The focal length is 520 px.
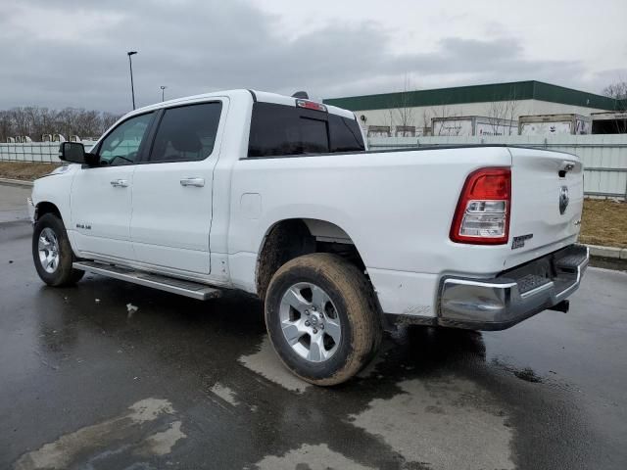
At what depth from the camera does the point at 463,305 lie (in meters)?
2.89

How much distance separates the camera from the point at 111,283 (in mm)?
6508

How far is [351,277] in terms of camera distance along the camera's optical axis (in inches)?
133

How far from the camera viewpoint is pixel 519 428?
3096 mm

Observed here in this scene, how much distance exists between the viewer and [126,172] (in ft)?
16.3

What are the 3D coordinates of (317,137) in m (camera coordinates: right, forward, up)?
(0.04, 4.86, 0.91)

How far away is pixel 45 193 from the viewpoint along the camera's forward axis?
6.04 meters

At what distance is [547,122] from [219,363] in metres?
22.8

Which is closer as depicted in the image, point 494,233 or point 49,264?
point 494,233

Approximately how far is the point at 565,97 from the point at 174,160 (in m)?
55.9

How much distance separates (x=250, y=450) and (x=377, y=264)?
50.8 inches

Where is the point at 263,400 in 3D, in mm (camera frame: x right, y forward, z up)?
(-330, 3408, -1087)

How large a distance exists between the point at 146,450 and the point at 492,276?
6.96ft

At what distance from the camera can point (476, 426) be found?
123 inches

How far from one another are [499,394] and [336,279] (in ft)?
4.55

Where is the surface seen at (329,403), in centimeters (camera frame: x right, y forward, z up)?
(10, 337, -109)

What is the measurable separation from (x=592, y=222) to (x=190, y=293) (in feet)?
29.7

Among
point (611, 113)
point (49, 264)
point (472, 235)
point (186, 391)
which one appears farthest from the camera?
point (611, 113)

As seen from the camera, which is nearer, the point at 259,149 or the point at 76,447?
the point at 76,447

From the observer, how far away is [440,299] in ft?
9.74

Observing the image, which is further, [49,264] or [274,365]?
[49,264]

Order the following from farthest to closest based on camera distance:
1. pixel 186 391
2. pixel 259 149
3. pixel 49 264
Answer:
pixel 49 264, pixel 259 149, pixel 186 391

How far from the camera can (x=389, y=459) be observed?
2.77 metres
